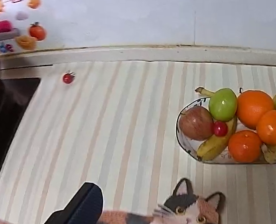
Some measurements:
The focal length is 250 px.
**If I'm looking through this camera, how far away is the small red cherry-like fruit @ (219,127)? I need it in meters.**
0.426 meters

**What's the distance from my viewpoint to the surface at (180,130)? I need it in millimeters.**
475 millimeters

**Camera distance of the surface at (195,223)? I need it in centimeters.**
38.1 centimeters

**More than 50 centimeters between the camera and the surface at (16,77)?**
yes

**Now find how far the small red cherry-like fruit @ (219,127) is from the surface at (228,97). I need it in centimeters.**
6.0 centimeters

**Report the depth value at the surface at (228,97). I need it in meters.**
0.426 meters

